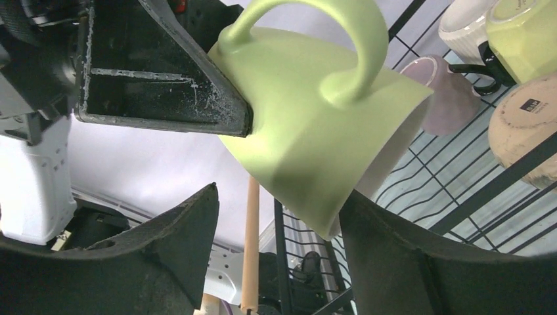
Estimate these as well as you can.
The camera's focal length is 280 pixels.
**Question:** For my depth test, please say which of the spot at pixel (510, 29) and the spot at pixel (341, 110) is the farther object. Format: JSON
**Answer:** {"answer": "spot at pixel (510, 29)"}

**Question:** Please report the distance between the lens and the spot at pixel (184, 226). [centimeters] Round it. Format: JSON
**Answer:** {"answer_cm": 9}

**Question:** Compare the depth of the spot at pixel (479, 108) and the spot at pixel (101, 111). Which is farther? Format: JSON
**Answer:** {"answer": "spot at pixel (479, 108)"}

